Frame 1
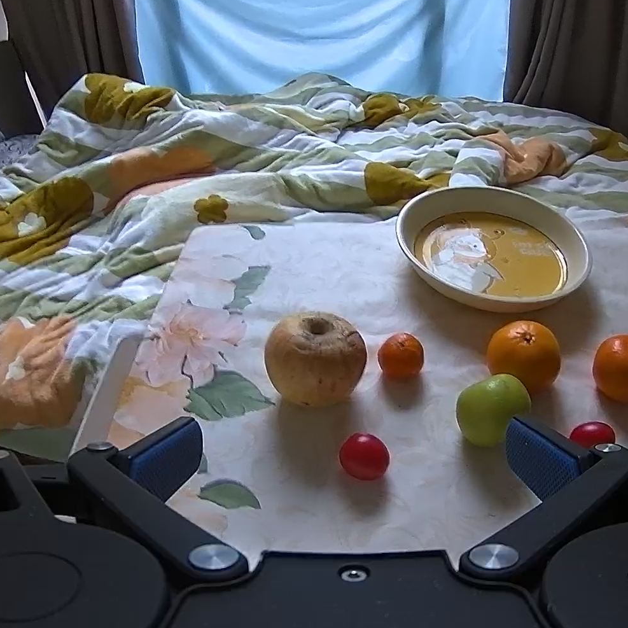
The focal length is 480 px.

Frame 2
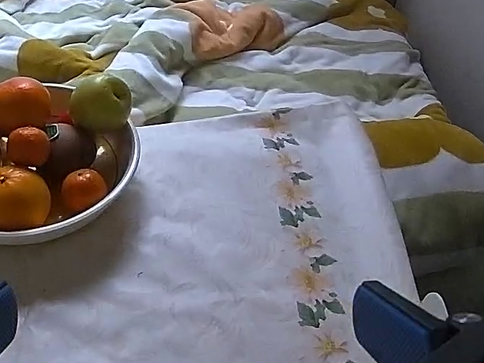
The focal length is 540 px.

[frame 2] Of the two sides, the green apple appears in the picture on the left.
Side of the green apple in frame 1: right.
